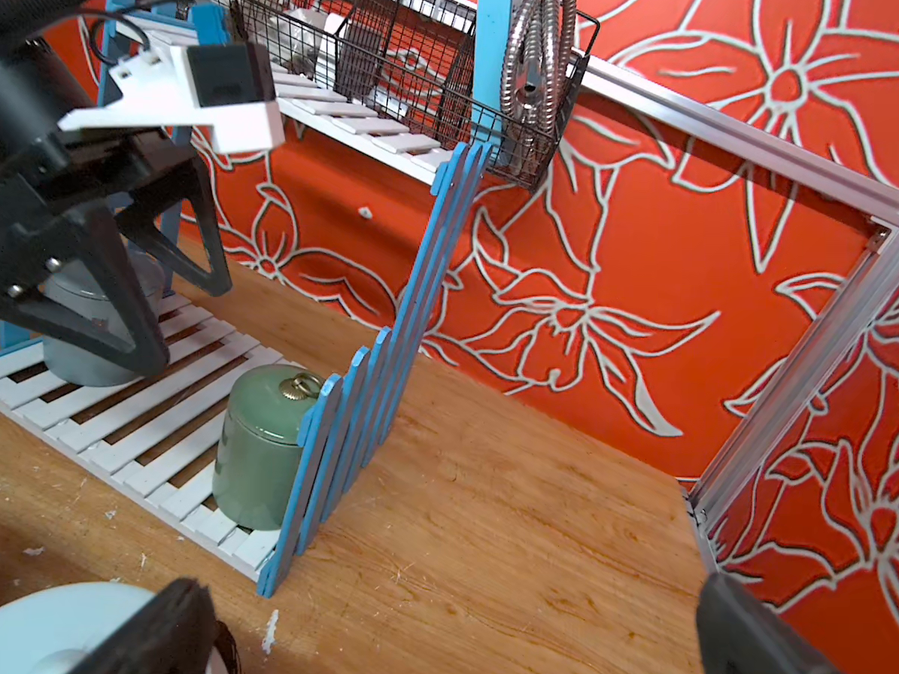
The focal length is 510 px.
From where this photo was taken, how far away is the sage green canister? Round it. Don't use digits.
Thirty-four centimetres.
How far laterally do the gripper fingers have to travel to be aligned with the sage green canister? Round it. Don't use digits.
Left: thirteen centimetres.
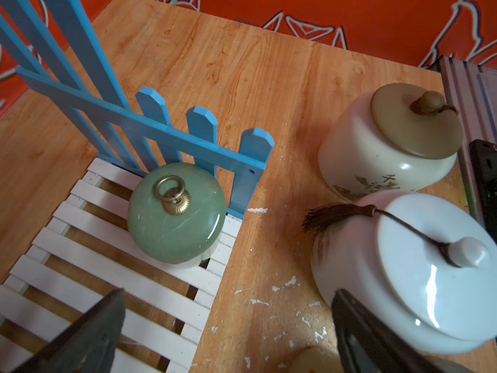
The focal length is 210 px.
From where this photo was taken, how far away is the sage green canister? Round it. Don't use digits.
Sixteen centimetres.
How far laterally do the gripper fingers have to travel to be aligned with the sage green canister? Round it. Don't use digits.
Left: four centimetres.
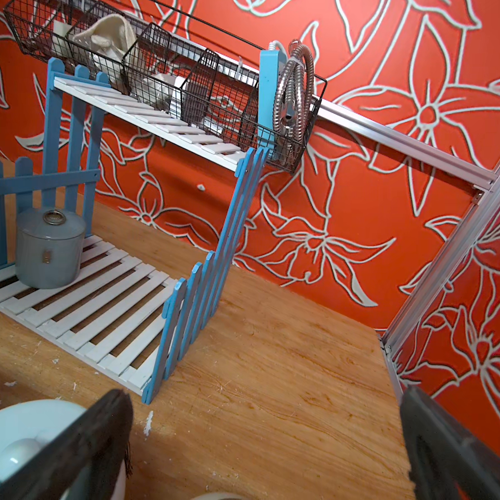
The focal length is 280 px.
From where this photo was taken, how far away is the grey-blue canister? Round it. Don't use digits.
Thirty-eight centimetres.
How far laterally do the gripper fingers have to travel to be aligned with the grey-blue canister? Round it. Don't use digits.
Left: twenty-nine centimetres.
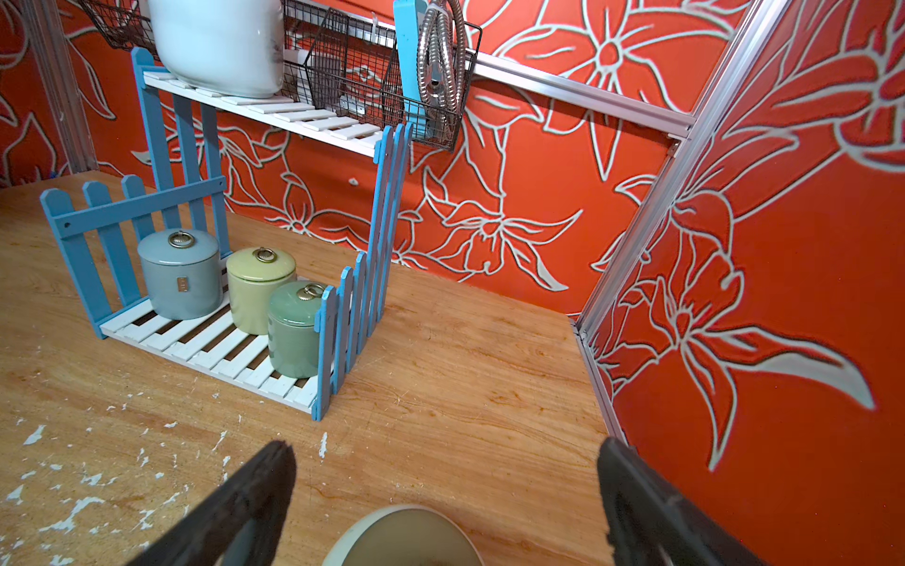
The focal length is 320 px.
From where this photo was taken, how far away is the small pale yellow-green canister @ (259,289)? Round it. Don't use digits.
Thirty-nine centimetres.
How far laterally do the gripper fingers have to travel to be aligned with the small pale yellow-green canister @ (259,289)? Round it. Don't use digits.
Left: twenty-three centimetres.
